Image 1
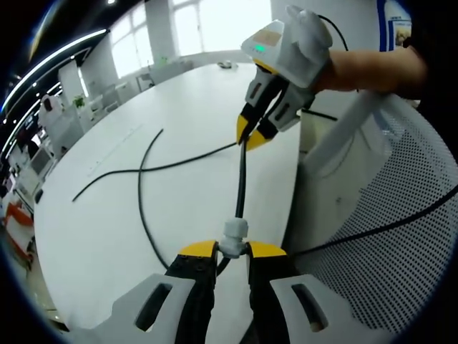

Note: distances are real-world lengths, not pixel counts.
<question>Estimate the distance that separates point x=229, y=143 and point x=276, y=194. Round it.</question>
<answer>roughly 18 cm</answer>
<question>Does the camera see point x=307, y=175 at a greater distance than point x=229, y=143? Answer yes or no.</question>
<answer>no</answer>
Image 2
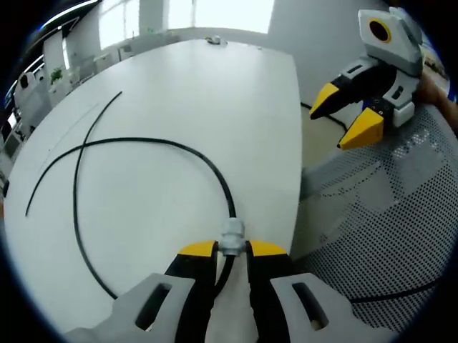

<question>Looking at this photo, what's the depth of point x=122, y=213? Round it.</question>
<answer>roughly 15 cm</answer>
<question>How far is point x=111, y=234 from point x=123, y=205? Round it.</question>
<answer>roughly 4 cm</answer>
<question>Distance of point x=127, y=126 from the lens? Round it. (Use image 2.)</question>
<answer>roughly 24 cm</answer>
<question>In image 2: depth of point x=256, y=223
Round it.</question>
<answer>roughly 17 cm</answer>
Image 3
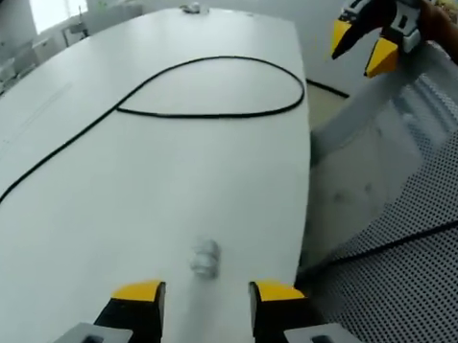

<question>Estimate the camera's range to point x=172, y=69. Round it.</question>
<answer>roughly 41 cm</answer>
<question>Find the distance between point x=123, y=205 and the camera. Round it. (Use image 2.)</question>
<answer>roughly 16 cm</answer>
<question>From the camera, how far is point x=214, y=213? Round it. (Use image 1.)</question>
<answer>roughly 25 cm</answer>
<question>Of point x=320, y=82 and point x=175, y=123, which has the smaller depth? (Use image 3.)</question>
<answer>point x=175, y=123</answer>
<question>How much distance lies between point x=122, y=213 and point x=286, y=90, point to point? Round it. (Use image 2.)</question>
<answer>roughly 53 cm</answer>
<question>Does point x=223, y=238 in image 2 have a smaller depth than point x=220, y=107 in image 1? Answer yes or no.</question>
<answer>yes</answer>
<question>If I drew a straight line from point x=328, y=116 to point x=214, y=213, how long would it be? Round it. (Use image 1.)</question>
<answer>roughly 252 cm</answer>
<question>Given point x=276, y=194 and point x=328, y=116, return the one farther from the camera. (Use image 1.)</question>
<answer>point x=328, y=116</answer>
